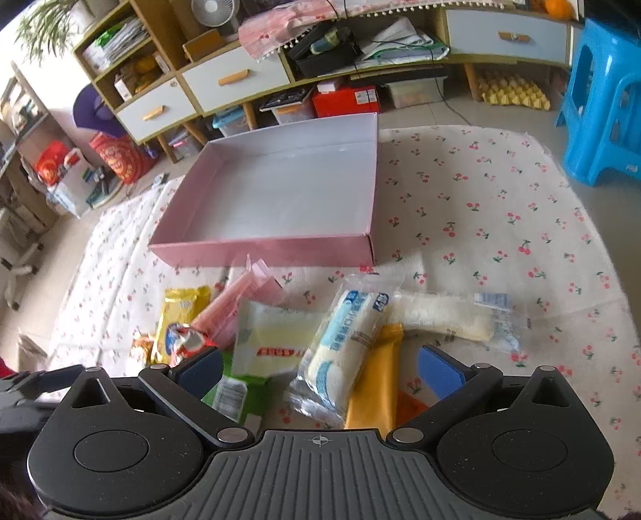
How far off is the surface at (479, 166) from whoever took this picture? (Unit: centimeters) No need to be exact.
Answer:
29 centimeters
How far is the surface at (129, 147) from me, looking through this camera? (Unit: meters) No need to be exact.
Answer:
1.16 meters
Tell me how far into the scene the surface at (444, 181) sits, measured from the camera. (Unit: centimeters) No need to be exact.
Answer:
29 centimeters
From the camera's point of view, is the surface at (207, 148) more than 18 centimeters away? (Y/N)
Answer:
Y
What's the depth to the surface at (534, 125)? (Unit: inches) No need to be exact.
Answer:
29 inches
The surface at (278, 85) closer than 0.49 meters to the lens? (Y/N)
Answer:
N
